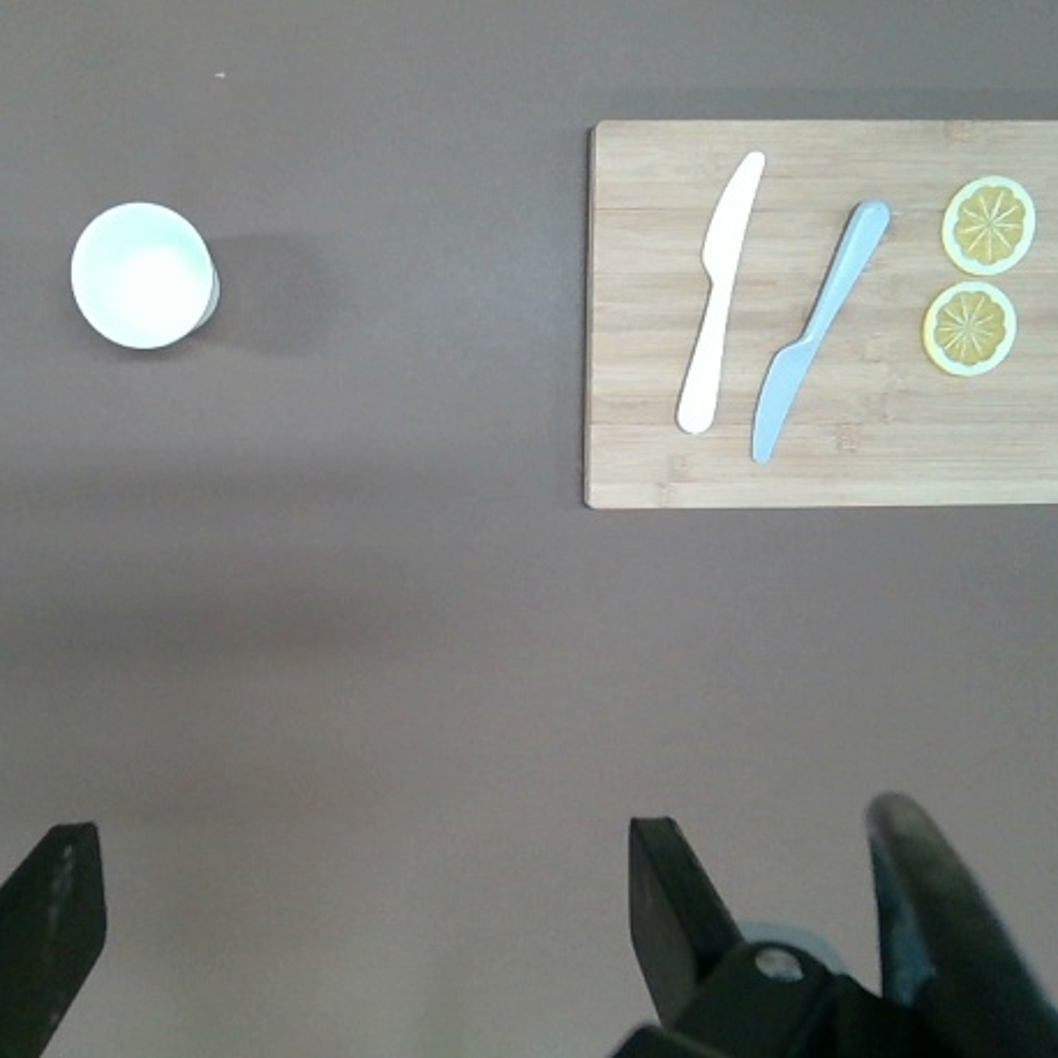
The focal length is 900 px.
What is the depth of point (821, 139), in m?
0.542
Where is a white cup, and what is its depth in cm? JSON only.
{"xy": [144, 278], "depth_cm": 54.3}
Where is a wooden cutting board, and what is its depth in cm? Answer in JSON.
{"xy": [883, 428], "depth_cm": 57.3}
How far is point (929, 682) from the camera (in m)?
0.613
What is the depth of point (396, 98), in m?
0.547
